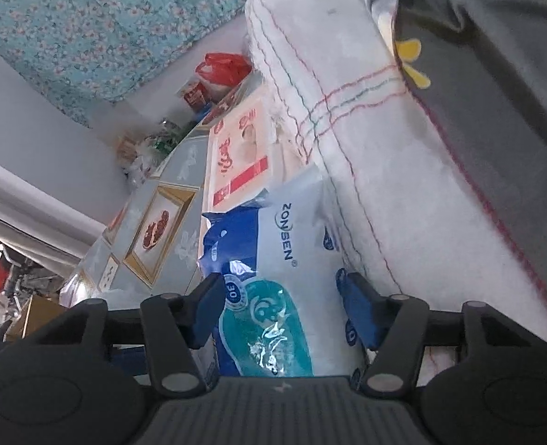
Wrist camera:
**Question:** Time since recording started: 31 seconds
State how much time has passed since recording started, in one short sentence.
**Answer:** 31 seconds have passed since recording started.

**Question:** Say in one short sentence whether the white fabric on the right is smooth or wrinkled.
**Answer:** The white fabric is wrinkled.

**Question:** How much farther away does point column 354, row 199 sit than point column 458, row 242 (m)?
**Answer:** 0.032 m

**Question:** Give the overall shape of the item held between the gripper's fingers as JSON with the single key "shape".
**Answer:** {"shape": "rectangular"}

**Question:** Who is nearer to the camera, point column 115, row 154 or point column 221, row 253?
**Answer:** Point column 221, row 253

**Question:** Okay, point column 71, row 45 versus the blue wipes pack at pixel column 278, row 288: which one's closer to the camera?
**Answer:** The blue wipes pack at pixel column 278, row 288

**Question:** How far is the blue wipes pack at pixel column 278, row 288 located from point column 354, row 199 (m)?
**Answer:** 0.051 m

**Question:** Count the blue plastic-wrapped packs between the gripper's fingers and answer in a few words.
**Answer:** One pack

